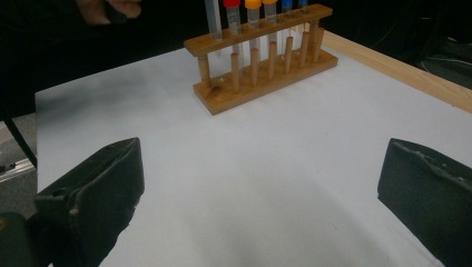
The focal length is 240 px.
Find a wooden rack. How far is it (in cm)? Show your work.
Location: (225, 91)
Endpoints: (202, 76), (320, 43)
Size in pixels = sqrt((320 - 202)^2 + (76 - 43)^2) = 123 px
Real size ≈ 19.4 cm
Distance = focal length * real size / size in pixels = 240 * 19.4 / 123 = 37.9 cm
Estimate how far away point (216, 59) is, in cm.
45.1
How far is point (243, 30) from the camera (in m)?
0.335
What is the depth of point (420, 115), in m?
0.318
